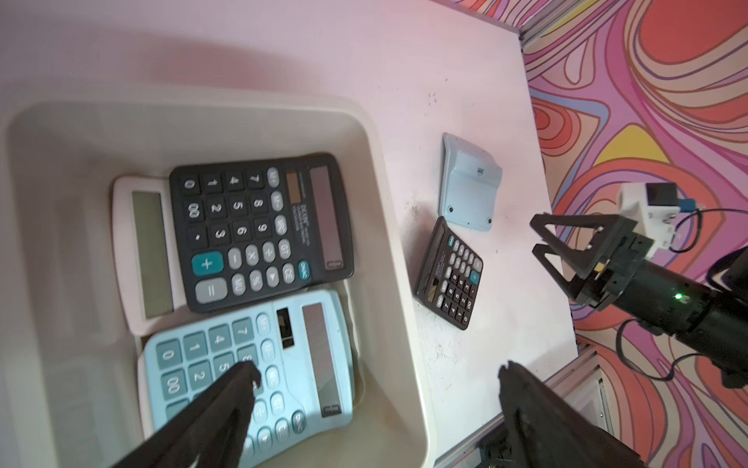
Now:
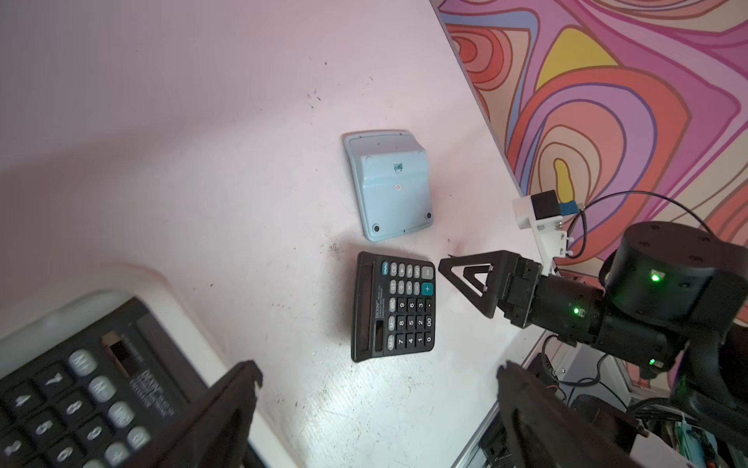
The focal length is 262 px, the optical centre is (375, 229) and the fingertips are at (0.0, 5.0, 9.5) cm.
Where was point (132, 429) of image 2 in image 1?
[282, 239]
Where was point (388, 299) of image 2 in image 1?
[447, 266]
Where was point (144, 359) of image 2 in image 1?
[306, 197]
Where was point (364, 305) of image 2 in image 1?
[430, 259]
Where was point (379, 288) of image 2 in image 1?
[443, 253]
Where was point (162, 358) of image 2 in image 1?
[315, 202]
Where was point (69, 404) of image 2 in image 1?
[256, 199]
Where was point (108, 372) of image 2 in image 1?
[282, 192]
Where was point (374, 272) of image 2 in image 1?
[443, 238]
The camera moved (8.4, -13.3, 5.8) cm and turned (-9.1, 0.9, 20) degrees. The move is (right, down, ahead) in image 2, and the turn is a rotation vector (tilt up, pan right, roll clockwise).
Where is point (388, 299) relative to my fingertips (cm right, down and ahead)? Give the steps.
In image 1: (447, 266)
Lens distortion: small
Corrected for the turn = (447, 266) rotated by (9.1, -0.9, -20) degrees = (444, 199)
Parallax in y = 199 - 299 = -100 px
Pixels from centre = 199 - 229 = -30 px
Depth = (focal length * move down - pixels from centre * move ahead) / parallax = (262 * (-13.3) - (-30) * 5.8) / (-100) = (-3484.6 - (-174)) / (-100) = -3310.6 / (-100) = 33.1 cm
Right of the camera ≈ 1.7 cm
Down from the camera ≈ 8.2 cm
From the fingertips = (right, down, depth) - fingertips = (1.7, 8.2, 33.1) - (0.0, 5.0, 9.5) = (1.7, 3.2, 23.6) cm
Would closing now pinch that exact spot? no
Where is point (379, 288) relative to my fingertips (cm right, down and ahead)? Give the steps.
In image 1: (443, 253)
Lens distortion: small
Corrected for the turn = (443, 253) rotated by (9.1, -0.9, -20) degrees = (436, 188)
Parallax in y = 188 - 288 = -100 px
Pixels from centre = 188 - 229 = -41 px
Depth = (focal length * move down - pixels from centre * move ahead) / parallax = (262 * (-13.3) - (-41) * 5.8) / (-100) = (-3484.6 - (-237.8)) / (-100) = -3246.8 / (-100) = 32.5 cm
Right of the camera ≈ 0.5 cm
Down from the camera ≈ 6.8 cm
From the fingertips = (right, down, depth) - fingertips = (0.5, 6.8, 32.5) - (0.0, 5.0, 9.5) = (0.5, 1.8, 23.0) cm
Would closing now pinch that exact spot? no
